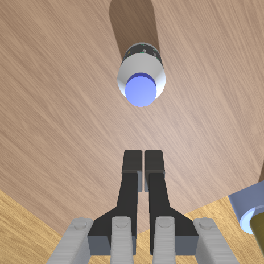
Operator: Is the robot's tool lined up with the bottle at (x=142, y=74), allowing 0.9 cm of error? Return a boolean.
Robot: False
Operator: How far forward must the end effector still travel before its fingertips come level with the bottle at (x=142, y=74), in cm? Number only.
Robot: 10.7
